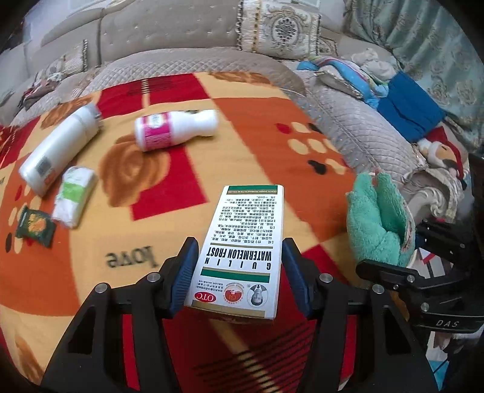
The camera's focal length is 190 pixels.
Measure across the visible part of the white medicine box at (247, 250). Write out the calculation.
Real span ~ 4.7 cm
Opposite edges: (201, 246), (281, 254)
Apparent span = sqrt((281 - 201)**2 + (254 - 246)**2) = 80 px
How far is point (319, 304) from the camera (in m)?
0.061
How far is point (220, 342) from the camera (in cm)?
12.5
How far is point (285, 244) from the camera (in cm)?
10.3
